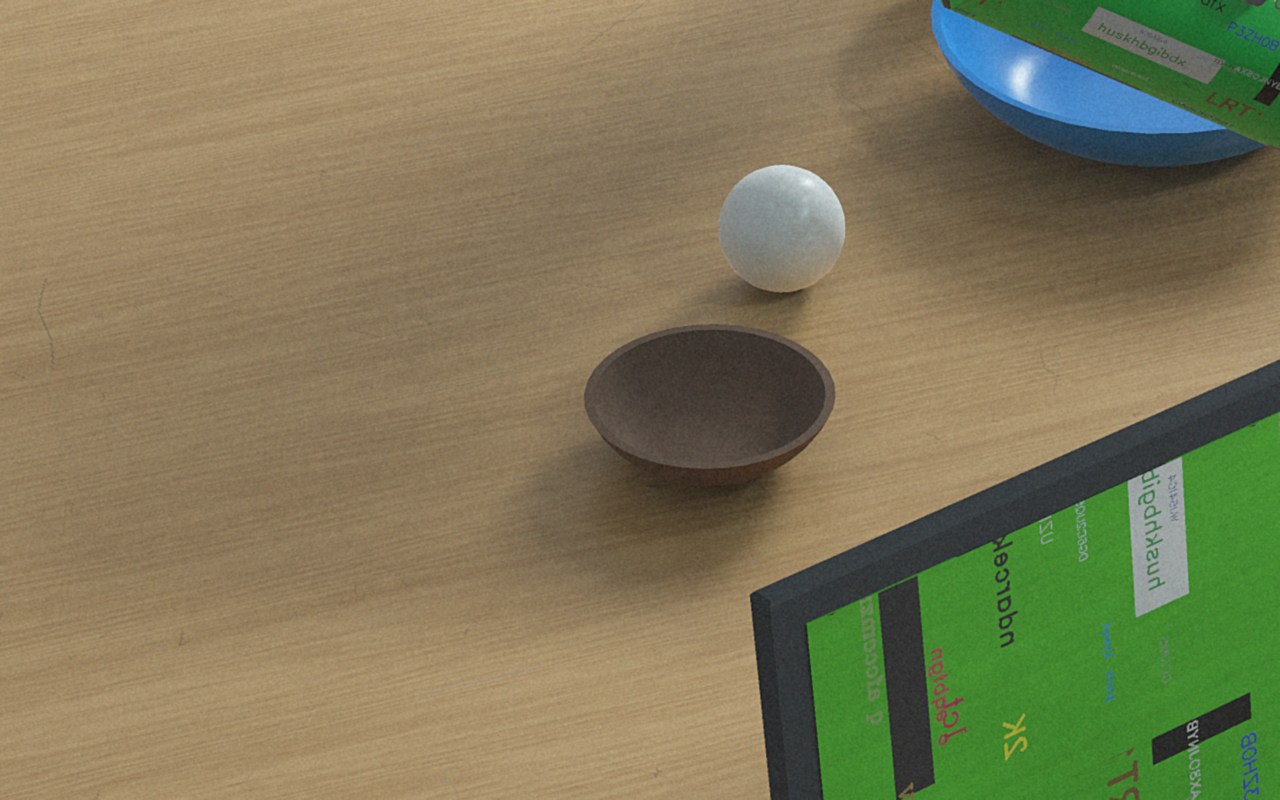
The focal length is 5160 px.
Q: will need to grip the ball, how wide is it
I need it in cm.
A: It measures about 4 cm.
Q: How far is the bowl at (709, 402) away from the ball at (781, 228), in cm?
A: I'd say 7 cm.
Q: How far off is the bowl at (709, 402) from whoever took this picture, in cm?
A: Roughly 157 cm.
